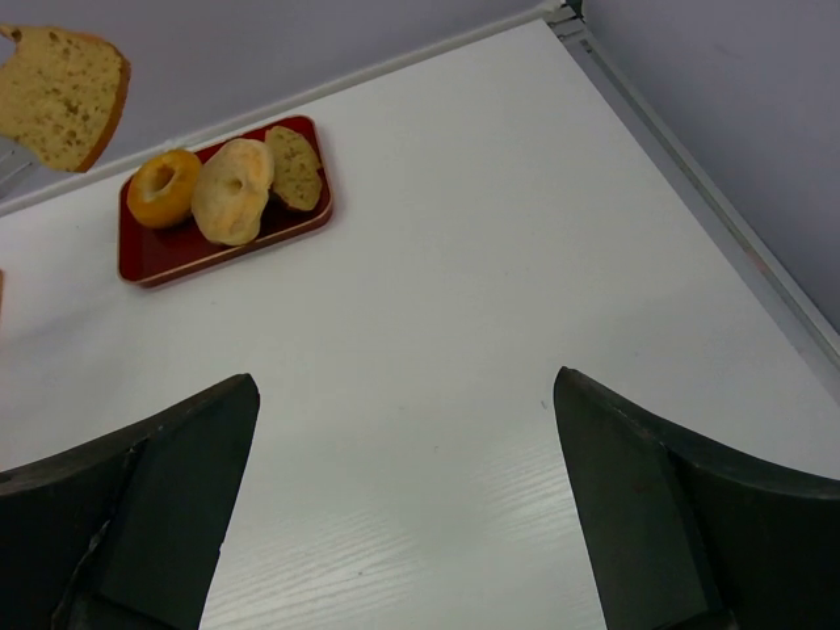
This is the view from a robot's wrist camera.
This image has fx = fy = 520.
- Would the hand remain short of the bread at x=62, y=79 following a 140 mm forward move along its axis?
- yes
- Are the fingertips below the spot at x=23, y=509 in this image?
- no
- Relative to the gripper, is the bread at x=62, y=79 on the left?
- yes
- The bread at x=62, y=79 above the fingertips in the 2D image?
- yes
